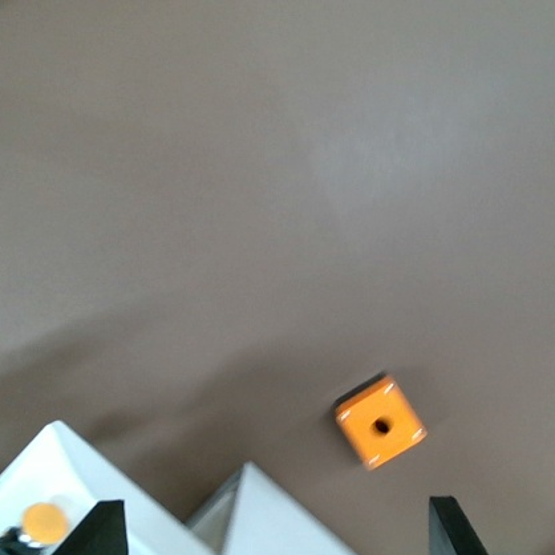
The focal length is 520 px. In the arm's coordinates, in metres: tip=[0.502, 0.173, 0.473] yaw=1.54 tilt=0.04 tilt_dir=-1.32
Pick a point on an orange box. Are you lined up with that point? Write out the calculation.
Orange box: pixel (376, 417)
Spot straight below the gripper: (313, 320)
Gap right in the image ≈ 0.071 m
Gap up in the image ≈ -0.106 m
Image right, in the arm's axes = (cos(yaw), sin(yaw)) = (cos(1.54), sin(1.54)) = (0.031, 1.000)
Image up, in the arm's axes = (-sin(yaw), cos(yaw)) = (-1.000, 0.031)
Move = gap right × image right + gap up × image up = 0.071 × (0.031, 1.000) + (-0.106) × (-1.000, 0.031) = (0.108, 0.068) m
Target = tip + move = (0.502, 0.173) + (0.108, 0.068) = (0.610, 0.241) m
Length of the move = √(0.108² + 0.068²) = 0.128 m
Lined up (within 0.02 m)? 0.128 ≥ 0.02, so no
